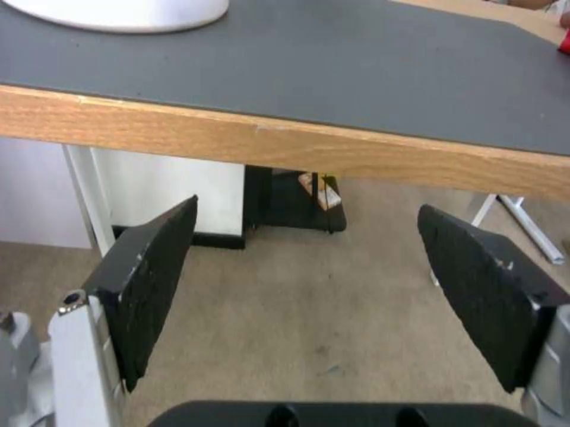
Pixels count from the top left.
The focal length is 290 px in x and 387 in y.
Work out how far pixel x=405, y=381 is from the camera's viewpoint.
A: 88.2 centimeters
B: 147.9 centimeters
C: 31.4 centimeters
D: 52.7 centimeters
A
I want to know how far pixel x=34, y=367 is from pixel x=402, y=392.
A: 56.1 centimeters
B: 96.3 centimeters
B
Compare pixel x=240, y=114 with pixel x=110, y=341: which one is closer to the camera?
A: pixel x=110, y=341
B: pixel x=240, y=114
A
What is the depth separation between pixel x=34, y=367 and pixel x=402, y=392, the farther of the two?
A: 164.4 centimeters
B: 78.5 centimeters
B
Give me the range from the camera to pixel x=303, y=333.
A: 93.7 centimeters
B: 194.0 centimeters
A
